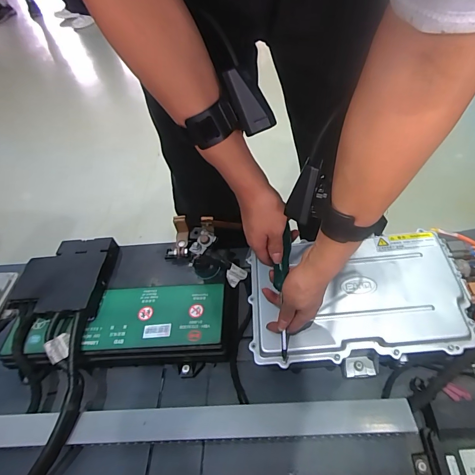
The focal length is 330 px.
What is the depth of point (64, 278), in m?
0.569
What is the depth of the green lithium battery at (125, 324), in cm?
55.9
